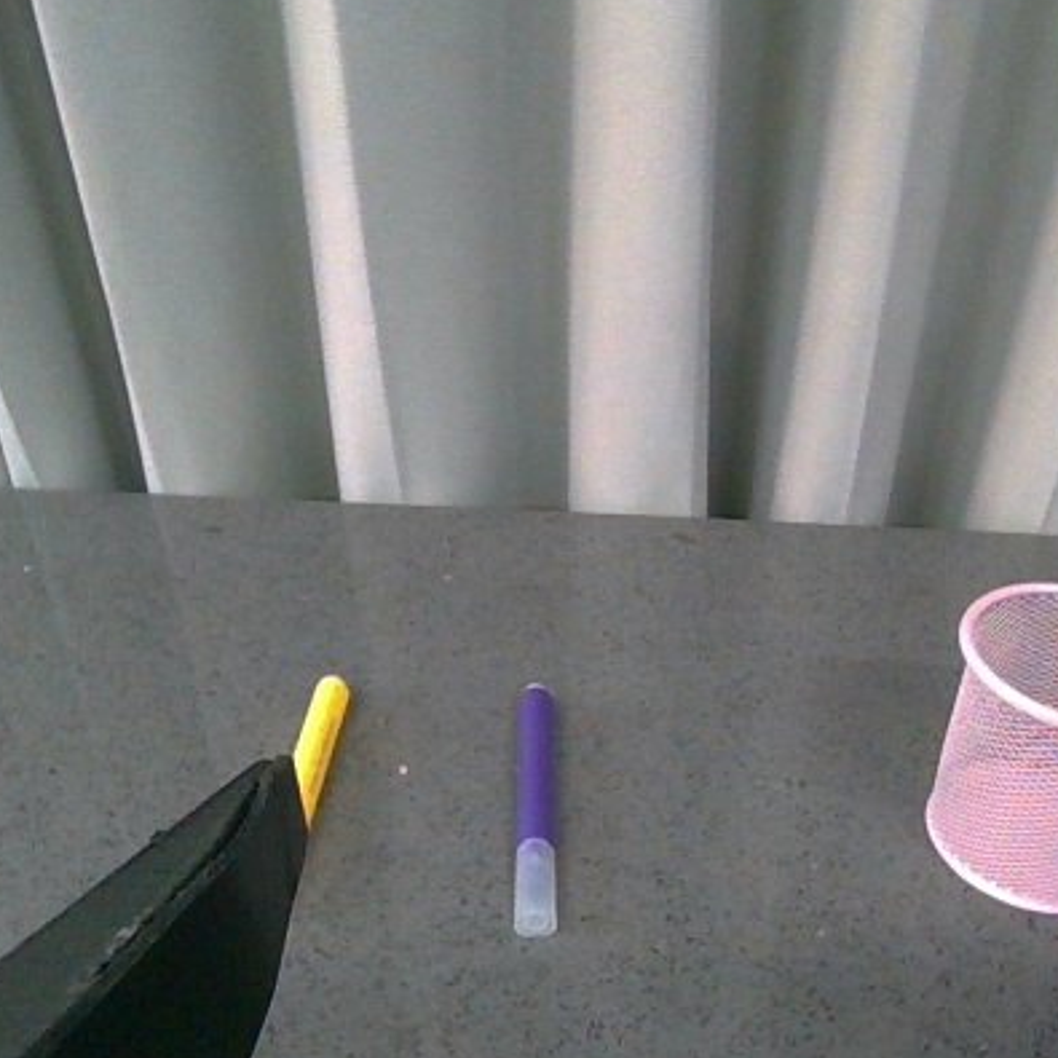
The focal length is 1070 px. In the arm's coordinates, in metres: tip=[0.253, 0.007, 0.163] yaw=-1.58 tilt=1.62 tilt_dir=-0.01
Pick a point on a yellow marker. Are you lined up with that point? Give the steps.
Yellow marker: at (317, 737)
Where the gripper would land if lowered vertically: below the image
Gap right in the image ≈ -0.135 m
Gap up in the image ≈ 0.298 m
Image right, in the arm's axes = (cos(yaw), sin(yaw)) = (cos(-1.58), sin(-1.58)) = (-0.009, -1.000)
Image up, in the arm's axes = (-sin(yaw), cos(yaw)) = (1.000, -0.009)
Move = gap right × image right + gap up × image up = -0.135 × (-0.009, -1.000) + 0.298 × (1.000, -0.009) = (0.299, 0.132) m
New position = tip + move = (0.253, 0.007) + (0.299, 0.132) = (0.552, 0.139) m
Distance to move = √(0.299² + 0.132²) = 0.327 m
Lined up (within 0.02 m)? 0.327 ≥ 0.02, so no
